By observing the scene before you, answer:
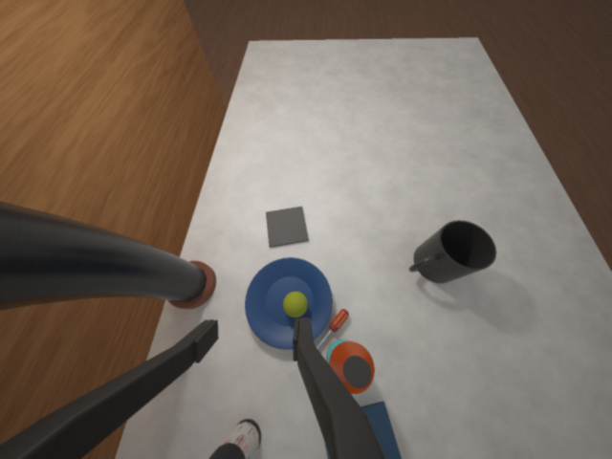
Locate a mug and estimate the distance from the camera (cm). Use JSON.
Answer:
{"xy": [459, 247], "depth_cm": 40.2}

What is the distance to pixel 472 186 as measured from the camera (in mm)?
496

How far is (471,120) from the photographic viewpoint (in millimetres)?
590

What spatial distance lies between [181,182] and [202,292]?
525 mm

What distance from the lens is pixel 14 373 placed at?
350 millimetres

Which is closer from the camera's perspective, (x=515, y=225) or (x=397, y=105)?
(x=515, y=225)

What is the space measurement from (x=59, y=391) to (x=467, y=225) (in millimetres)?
815

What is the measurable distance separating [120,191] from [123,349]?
0.404 metres

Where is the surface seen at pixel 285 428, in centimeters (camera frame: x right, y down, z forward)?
(-3.1, 30.0, 32.0)

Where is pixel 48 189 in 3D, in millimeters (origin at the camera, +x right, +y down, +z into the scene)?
(-466, -72, 385)

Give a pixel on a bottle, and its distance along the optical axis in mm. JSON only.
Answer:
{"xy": [353, 364], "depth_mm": 238}

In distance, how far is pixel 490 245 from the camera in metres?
0.339

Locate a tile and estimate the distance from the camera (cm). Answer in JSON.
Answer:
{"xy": [286, 227], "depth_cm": 46.0}

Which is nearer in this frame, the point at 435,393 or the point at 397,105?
the point at 435,393

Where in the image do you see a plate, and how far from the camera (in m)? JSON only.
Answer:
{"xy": [273, 295], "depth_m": 0.402}

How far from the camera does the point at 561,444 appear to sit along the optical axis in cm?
30.3

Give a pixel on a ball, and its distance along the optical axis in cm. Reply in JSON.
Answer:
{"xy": [295, 304], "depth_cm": 35.2}

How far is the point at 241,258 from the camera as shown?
1.441ft

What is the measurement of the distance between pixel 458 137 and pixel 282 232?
532 millimetres

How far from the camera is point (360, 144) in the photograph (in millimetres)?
565

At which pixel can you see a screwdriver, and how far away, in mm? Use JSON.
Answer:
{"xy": [336, 323], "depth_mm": 365}

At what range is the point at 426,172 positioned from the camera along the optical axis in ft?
1.700

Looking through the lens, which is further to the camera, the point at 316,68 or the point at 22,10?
the point at 316,68
